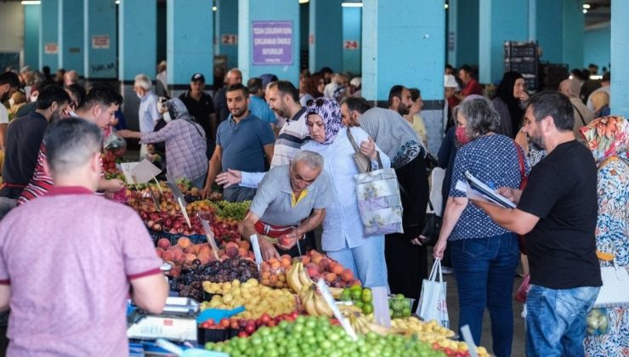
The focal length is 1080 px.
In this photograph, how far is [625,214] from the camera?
6.48 m

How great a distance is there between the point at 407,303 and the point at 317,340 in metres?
1.41

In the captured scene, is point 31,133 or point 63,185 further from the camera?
point 31,133

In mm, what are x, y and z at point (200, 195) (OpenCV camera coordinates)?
(-1125, 171, 10633)

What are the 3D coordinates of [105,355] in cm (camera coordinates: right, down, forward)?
(-74, 63, 384)

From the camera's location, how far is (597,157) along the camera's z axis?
6.48 meters

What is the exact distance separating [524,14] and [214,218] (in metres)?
11.4

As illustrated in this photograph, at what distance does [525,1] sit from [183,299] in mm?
14822

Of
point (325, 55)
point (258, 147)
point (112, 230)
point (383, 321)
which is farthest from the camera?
point (325, 55)

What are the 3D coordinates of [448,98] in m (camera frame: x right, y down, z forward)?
(2.15, -1.29, 17.33)

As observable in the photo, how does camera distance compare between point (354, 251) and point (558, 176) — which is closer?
point (558, 176)

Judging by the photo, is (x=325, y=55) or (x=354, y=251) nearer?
(x=354, y=251)

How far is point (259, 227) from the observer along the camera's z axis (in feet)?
25.0

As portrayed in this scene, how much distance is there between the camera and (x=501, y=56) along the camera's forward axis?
61.4 ft

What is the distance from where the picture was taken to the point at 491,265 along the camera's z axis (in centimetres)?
702

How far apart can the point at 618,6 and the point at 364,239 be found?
129 inches

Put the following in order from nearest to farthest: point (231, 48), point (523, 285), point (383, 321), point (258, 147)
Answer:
point (383, 321) < point (523, 285) < point (258, 147) < point (231, 48)

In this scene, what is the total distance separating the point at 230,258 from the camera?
734 centimetres

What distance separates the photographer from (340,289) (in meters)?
6.54

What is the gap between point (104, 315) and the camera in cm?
382

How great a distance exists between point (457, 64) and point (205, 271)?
2603cm

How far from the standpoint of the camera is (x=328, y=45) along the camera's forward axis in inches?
1130

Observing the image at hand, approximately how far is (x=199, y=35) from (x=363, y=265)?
36.2ft
